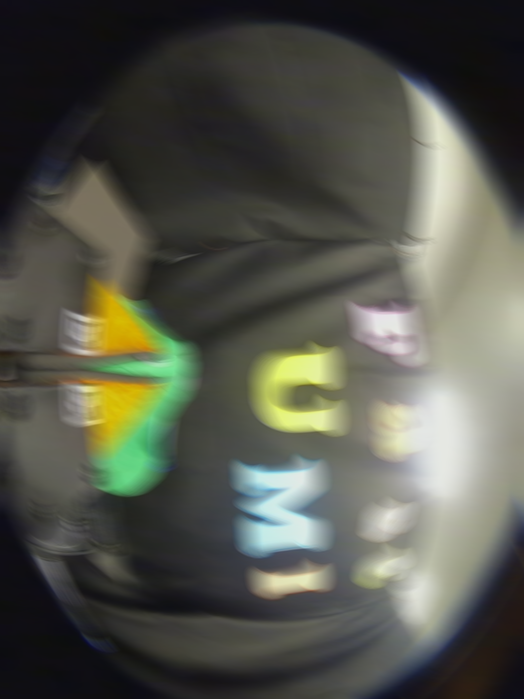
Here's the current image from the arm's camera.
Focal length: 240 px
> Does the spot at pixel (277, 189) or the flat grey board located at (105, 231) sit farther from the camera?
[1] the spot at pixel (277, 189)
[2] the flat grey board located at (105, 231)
1
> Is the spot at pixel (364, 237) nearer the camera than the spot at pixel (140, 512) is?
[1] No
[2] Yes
1
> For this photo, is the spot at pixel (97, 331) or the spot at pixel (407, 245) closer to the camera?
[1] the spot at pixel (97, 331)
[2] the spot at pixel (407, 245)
1
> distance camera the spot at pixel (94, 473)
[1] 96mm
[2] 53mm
2
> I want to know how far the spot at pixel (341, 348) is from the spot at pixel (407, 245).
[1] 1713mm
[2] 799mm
2
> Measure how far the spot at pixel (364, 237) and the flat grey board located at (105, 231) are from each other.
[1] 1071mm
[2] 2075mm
1
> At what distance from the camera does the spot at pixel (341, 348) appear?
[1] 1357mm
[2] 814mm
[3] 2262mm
2
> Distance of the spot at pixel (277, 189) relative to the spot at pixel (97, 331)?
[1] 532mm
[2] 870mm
2
